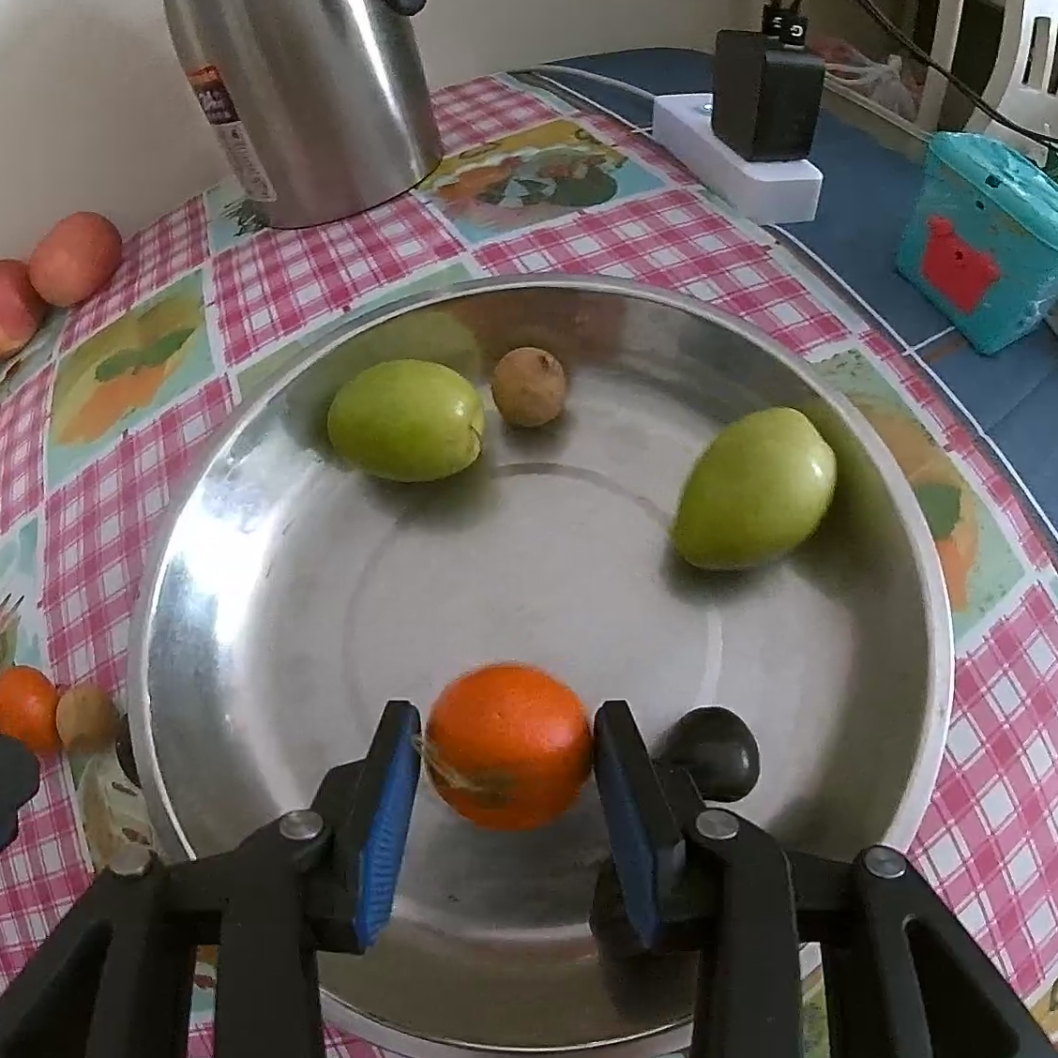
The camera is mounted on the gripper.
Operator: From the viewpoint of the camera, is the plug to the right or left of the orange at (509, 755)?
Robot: right
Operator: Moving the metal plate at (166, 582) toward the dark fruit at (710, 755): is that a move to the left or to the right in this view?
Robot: right
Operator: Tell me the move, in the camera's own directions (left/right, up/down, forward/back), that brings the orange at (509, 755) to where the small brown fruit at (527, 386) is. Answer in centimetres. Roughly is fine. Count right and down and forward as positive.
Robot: [1, -9, 7]
